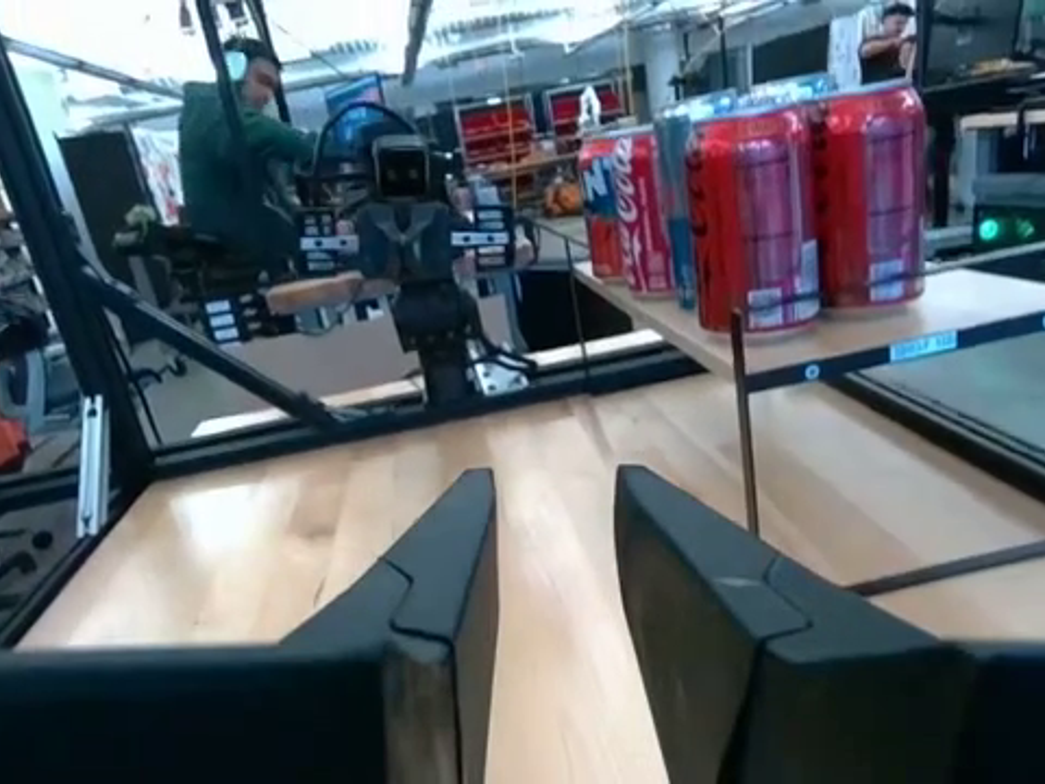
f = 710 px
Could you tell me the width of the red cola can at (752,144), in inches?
2.4 in.
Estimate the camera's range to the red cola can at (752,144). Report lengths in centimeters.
35.6 cm.
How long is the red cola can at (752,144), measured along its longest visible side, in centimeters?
11.4 cm.
